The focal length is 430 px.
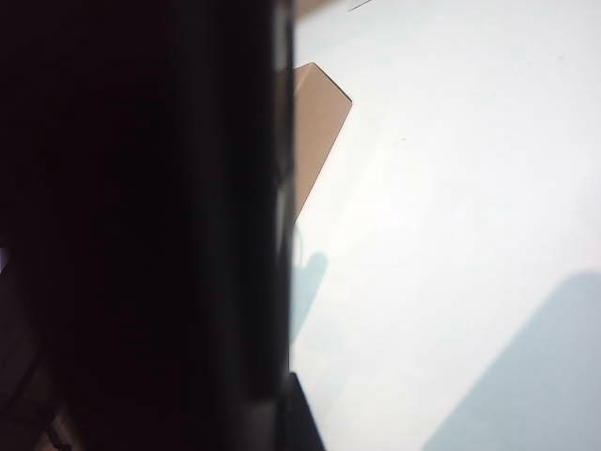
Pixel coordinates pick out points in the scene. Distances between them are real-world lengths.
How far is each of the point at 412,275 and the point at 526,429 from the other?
11.5 centimetres

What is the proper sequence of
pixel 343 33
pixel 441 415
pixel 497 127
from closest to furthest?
pixel 441 415
pixel 497 127
pixel 343 33

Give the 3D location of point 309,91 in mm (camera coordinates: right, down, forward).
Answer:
(4, -135, 437)

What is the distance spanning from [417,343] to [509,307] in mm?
59

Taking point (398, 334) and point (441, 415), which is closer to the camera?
point (441, 415)

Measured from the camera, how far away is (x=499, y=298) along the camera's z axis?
245 millimetres

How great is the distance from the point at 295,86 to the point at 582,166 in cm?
27.2

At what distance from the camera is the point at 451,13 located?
1.412 ft

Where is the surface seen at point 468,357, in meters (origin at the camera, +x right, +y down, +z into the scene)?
(0.091, 0.075, 0.240)

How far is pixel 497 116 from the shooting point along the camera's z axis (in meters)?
0.32

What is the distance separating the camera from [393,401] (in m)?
0.26

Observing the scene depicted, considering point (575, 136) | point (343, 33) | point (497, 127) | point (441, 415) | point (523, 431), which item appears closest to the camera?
point (523, 431)

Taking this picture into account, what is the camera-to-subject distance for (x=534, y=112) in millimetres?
295

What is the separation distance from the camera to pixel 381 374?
0.27 metres

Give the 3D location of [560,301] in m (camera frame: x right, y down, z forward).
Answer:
(0.131, 0.040, 0.222)

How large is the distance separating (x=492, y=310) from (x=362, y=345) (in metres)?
0.09

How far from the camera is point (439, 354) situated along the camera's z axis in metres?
0.25

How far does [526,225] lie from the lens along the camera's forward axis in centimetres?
25.6

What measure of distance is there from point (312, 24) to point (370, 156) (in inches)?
15.66

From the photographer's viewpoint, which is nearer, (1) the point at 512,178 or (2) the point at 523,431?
(2) the point at 523,431

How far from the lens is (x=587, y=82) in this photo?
0.28 m

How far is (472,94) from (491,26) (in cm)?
7.8

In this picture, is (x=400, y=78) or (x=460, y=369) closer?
(x=460, y=369)
